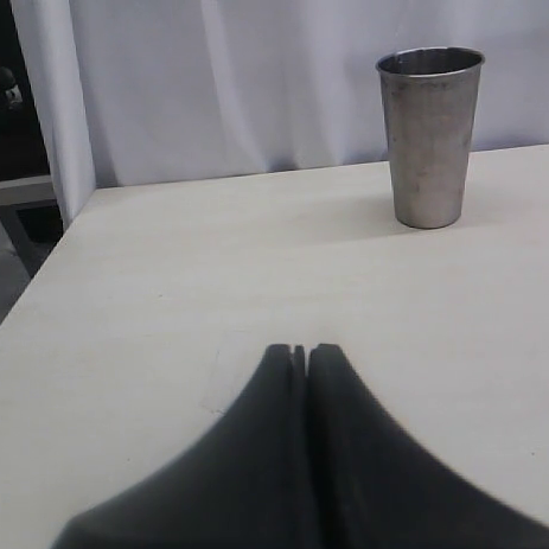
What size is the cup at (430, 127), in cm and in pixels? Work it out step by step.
Physical size ≈ 15.9 cm
Edges: (430, 48), (430, 228)
Size in pixels = 228 − 48 = 180 px
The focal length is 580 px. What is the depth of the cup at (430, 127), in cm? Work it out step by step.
Depth = focal length × physical size / size in pixels = 580 × 15.9 / 180 = 51.2 cm
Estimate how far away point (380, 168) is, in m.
0.669
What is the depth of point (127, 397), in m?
0.396
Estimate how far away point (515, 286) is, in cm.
45.0
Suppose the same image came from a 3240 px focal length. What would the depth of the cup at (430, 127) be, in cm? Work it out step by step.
Depth = focal length × physical size / size in pixels = 3240 × 15.9 / 180 = 286.2 cm
